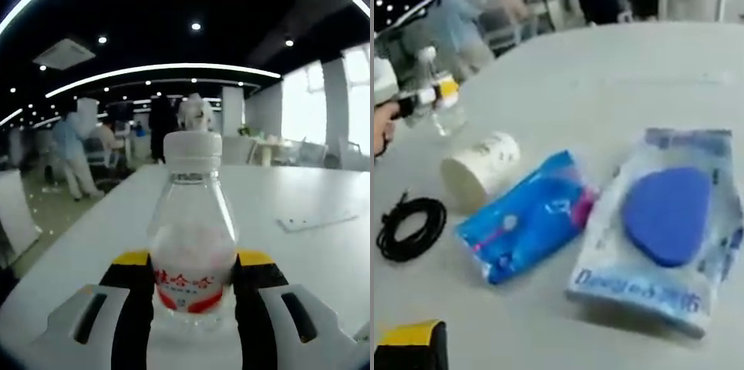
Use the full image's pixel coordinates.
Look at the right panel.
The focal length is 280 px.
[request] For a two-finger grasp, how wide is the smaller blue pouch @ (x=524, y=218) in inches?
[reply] 2.7 inches
